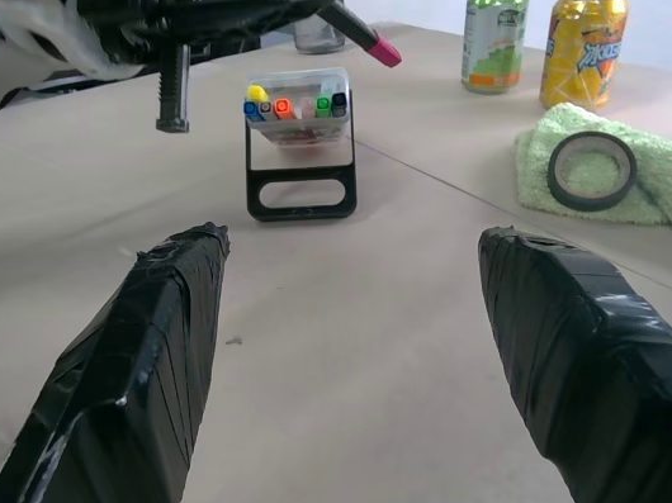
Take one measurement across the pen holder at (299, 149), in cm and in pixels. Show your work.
Actual size ≈ 10.1 cm
Endpoints: (296, 71), (302, 219)
Size in pixels = √((302 - 296)² + (219 - 71)²) = 148 px
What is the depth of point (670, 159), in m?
0.29
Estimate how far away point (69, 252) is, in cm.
33.6
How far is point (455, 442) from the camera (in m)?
0.19
